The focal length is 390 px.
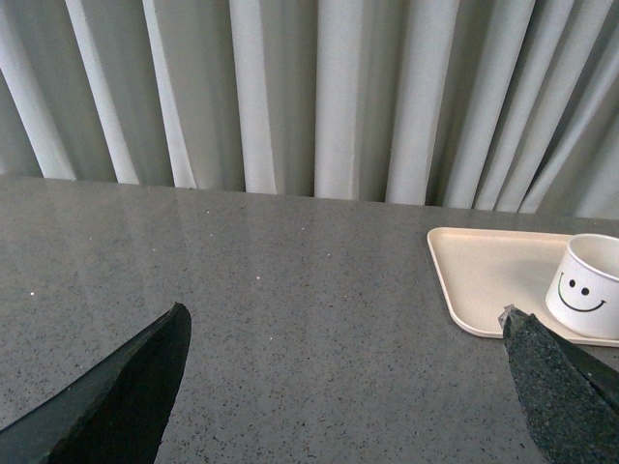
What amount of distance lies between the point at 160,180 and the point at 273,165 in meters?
0.244

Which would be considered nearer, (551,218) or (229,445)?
(229,445)

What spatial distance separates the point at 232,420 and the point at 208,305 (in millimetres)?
154

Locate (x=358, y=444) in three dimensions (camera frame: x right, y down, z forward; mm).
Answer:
(40, 169, 314)

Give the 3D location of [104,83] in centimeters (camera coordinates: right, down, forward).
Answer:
(-32.9, -24.8, 61.6)

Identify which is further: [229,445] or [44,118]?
[44,118]

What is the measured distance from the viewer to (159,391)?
83mm

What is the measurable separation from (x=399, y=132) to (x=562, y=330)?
370mm

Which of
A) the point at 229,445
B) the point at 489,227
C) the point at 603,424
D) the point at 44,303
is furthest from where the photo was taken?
the point at 489,227

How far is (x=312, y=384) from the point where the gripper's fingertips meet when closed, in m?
0.287

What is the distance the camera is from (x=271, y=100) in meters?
0.611

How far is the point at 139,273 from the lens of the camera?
1.658ft

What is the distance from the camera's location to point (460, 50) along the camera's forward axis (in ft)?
1.889

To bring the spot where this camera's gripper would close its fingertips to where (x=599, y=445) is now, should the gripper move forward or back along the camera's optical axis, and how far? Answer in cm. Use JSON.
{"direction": "back", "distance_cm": 3.2}

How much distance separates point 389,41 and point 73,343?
0.575 m

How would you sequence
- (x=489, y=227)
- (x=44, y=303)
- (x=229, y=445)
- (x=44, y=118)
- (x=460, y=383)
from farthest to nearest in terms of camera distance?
(x=44, y=118), (x=489, y=227), (x=44, y=303), (x=460, y=383), (x=229, y=445)

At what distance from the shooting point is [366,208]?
68.0 centimetres

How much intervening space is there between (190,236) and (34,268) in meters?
0.207

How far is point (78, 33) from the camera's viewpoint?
577mm

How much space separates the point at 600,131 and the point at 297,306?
21.87 inches

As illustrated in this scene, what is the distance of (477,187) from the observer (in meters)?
0.685

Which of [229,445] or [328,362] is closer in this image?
[229,445]

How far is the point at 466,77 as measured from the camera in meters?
0.595

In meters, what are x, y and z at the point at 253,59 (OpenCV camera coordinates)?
(-0.082, -0.266, 0.573)

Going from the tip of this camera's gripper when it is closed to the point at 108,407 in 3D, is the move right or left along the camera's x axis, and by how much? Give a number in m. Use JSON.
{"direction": "left", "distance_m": 0.043}

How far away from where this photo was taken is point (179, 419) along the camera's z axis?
32.9cm

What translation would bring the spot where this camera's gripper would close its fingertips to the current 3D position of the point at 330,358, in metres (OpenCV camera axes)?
(0.013, 0.101, 0.288)
